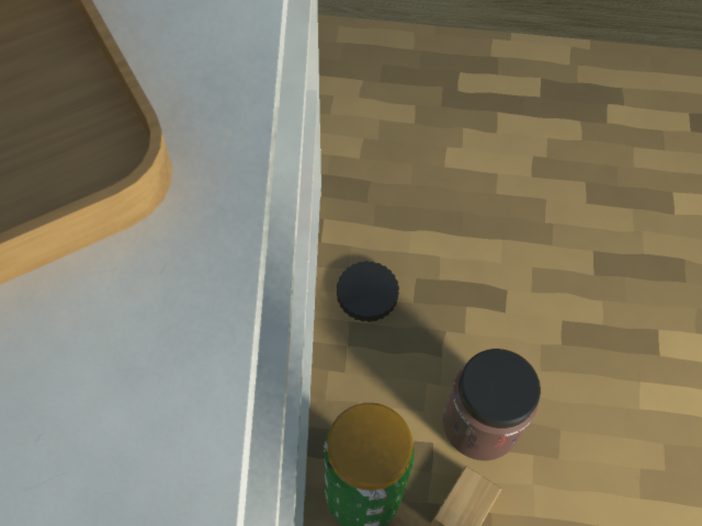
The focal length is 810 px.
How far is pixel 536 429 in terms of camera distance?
2.358 ft

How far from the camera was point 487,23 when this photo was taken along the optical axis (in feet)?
6.920

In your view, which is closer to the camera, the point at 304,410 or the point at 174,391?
the point at 174,391

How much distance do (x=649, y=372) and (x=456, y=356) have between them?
0.573 ft

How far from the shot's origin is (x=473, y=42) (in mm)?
938

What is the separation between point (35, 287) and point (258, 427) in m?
0.160

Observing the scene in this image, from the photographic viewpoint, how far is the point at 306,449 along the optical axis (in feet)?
2.260

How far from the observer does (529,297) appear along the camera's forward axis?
78.1 centimetres

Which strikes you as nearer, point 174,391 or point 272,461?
point 174,391

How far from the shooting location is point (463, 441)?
67.5 centimetres

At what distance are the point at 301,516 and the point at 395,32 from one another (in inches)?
22.02

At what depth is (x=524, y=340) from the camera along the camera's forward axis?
29.89 inches

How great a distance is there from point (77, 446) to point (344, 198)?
60.8 cm

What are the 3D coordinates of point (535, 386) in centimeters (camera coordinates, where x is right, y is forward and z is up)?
(14.2, 63.1, -9.5)

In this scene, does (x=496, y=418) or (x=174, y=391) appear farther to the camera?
(x=496, y=418)

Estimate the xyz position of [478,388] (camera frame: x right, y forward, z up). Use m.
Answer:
(0.098, 0.629, -0.097)

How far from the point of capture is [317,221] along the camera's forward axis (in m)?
0.799
